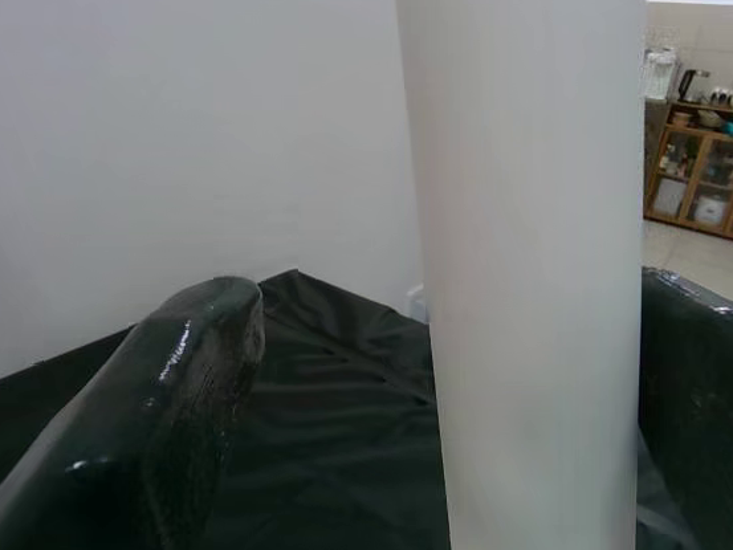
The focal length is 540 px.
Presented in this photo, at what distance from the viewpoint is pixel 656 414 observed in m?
0.078

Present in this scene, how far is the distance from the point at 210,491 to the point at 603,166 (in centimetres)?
6.7

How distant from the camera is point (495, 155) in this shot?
0.222 ft

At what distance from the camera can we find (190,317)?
7.4 centimetres

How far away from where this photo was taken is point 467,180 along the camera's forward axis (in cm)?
7.0

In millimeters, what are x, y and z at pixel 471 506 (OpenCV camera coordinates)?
(17, 37, 86)

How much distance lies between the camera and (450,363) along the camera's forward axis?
82mm

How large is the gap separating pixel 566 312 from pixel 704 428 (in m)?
0.023

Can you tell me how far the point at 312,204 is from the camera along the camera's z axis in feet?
2.642

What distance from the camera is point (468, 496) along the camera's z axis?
86 millimetres

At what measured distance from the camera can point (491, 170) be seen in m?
0.068

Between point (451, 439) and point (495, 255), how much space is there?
33 millimetres

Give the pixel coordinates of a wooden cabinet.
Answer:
[728, 184]

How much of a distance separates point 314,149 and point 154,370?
0.743 metres

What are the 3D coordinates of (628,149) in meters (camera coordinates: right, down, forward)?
(0.034, -0.016, 0.068)
